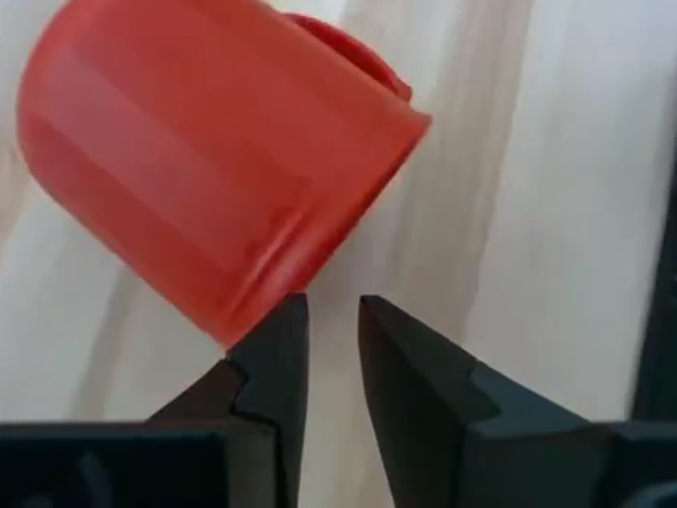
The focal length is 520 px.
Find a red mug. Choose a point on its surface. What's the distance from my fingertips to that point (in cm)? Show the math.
Where the fingertips would meet: at (335, 316), depth ≈ 11.0 cm
Red mug: at (221, 127), depth ≈ 11.5 cm
Forward = object depth − fingertip depth = 11.5 − 11.0 = 0.5 cm
Right of the fingertips ≈ -2.5 cm
Down from the fingertips ≈ -4.1 cm
Straight-line distance = √(forward² + right² + down²) = √(0.5² + (-2.5)² + (-4.1)²) = 4.8 cm
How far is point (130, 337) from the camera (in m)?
0.184
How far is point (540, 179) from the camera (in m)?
0.199
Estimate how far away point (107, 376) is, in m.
0.181
